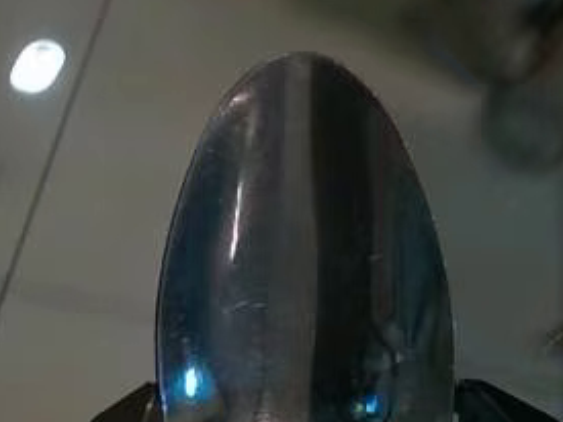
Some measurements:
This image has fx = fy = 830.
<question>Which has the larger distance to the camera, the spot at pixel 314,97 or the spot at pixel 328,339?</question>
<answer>The spot at pixel 314,97</answer>
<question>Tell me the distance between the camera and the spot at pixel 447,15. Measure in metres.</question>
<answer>0.898 m</answer>
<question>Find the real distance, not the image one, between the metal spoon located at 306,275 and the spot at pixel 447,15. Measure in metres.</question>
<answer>0.835 m</answer>
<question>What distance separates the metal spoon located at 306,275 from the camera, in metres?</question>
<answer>0.106 m</answer>
